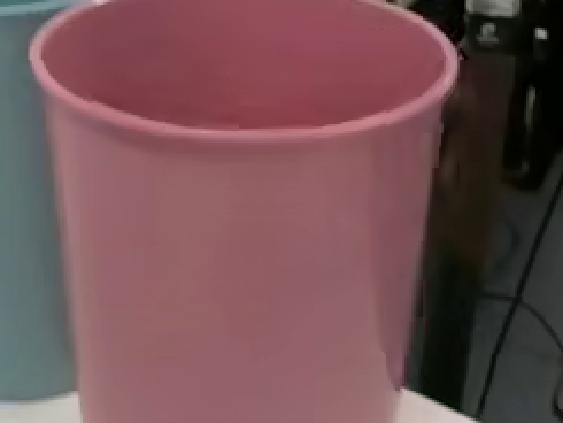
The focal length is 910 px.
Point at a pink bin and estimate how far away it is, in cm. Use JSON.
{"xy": [242, 221], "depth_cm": 29.8}
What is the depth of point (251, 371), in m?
0.329
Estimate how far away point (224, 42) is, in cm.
43.0
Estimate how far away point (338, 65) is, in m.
0.417
